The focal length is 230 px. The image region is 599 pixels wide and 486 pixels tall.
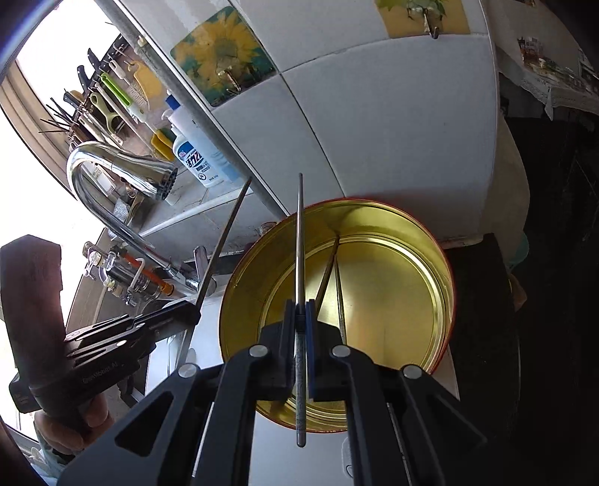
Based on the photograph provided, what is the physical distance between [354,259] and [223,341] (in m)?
0.209

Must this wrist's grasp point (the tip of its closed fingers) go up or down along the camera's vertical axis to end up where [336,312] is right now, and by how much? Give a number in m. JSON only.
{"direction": "down", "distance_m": 0.047}

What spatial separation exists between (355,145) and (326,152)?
0.105ft

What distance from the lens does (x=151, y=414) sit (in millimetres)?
44

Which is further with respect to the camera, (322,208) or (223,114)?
(322,208)

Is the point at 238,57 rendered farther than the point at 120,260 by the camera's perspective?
No

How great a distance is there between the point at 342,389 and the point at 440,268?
0.212 metres

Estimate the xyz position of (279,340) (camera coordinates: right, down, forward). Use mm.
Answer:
(-9, 37, 86)

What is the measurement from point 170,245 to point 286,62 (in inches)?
22.87

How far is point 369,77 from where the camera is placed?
149 mm

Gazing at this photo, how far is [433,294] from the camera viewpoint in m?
0.239

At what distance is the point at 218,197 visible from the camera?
410mm

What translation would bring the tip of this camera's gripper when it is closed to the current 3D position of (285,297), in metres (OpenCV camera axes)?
(-0.027, 0.039, 0.215)

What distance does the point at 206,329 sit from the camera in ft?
1.262

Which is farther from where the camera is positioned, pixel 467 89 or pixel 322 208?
pixel 322 208

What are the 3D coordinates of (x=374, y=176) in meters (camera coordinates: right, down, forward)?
(0.083, -0.084, 0.246)

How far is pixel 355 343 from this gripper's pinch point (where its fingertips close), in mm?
161

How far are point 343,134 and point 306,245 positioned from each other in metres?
0.194

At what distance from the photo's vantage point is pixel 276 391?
65 millimetres

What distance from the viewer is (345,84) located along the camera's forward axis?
15.9cm

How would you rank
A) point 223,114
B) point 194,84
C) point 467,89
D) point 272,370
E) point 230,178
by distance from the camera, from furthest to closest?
point 230,178, point 223,114, point 194,84, point 467,89, point 272,370

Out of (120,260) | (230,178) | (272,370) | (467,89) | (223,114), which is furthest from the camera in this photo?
(120,260)

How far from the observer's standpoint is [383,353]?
233mm

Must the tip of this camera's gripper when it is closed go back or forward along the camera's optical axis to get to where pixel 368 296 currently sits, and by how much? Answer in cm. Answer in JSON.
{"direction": "forward", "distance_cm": 15.2}

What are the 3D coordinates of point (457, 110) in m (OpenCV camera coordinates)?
(0.147, -0.132, 0.149)

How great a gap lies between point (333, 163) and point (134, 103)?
0.423 m

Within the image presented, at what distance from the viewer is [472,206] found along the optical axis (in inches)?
9.72
